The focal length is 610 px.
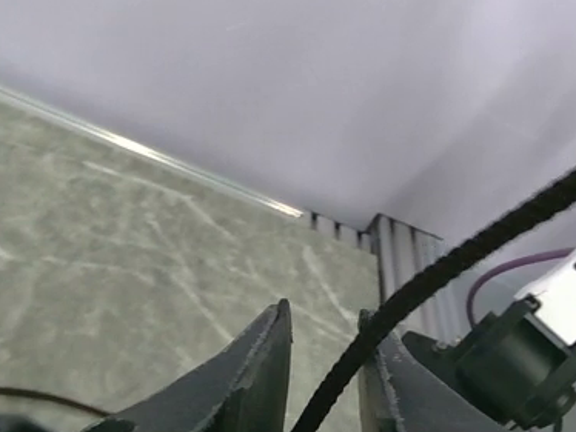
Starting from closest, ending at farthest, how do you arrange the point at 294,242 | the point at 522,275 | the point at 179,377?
the point at 179,377 → the point at 294,242 → the point at 522,275

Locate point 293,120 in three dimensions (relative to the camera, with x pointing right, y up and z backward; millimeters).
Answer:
(7, 103, -664)

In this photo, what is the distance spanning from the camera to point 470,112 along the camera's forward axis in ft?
2.12

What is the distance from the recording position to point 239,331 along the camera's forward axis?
12.4 centimetres

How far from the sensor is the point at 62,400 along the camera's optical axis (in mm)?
390

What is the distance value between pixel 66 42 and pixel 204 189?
0.20 m

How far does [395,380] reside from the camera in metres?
0.10

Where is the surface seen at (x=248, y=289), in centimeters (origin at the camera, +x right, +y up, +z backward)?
(-3.4, -6.6, -54.0)

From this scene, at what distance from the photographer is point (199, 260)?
21.40 inches

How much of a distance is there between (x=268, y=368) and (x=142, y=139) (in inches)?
23.72

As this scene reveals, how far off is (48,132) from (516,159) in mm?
492

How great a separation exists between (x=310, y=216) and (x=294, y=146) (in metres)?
0.08

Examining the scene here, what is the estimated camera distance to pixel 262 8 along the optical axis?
597mm

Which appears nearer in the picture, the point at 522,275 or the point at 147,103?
the point at 147,103

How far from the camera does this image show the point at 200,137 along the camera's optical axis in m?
0.68

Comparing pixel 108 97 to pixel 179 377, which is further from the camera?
pixel 108 97

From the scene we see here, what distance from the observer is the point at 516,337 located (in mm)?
406

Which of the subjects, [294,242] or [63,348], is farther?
[294,242]

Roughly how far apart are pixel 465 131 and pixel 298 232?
21.8 centimetres

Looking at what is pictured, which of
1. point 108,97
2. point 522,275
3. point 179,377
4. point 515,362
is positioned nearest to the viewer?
point 179,377

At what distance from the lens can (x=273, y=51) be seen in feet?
2.04

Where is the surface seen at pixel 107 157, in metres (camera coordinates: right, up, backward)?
(-0.170, 0.055, -0.595)

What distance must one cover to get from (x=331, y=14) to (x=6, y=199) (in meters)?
0.34
